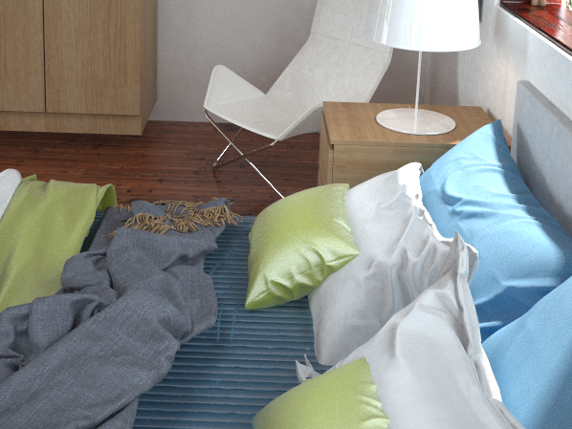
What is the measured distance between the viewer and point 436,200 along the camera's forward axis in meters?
2.45

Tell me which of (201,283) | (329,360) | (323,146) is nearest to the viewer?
(329,360)

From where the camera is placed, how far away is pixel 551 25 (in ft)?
8.86

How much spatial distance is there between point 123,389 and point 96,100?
2.32m

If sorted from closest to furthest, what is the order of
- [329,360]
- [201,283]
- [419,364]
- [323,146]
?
[419,364] < [329,360] < [201,283] < [323,146]

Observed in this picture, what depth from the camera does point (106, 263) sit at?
2.17 meters

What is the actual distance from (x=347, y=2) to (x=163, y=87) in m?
1.18

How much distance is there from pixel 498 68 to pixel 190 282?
149 cm

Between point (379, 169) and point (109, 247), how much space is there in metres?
1.02

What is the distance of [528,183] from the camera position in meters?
2.64

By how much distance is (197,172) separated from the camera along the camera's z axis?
3.85 meters

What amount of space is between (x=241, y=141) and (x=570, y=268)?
96.2 inches

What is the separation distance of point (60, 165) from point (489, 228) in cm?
228

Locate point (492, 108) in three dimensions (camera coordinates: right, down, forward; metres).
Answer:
(0.77, -0.39, 3.16)

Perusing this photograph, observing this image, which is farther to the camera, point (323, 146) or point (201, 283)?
point (323, 146)

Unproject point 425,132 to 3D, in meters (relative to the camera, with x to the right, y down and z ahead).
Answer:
(0.48, -0.28, 2.89)

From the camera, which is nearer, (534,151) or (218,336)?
(218,336)

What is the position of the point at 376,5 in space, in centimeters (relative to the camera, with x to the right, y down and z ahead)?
(31, -70, 276)

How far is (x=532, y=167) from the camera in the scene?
2.60 m

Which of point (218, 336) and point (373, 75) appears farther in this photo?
point (373, 75)

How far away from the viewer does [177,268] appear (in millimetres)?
2238

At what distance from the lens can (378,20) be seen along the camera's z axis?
2759 mm

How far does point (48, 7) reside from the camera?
11.9 feet
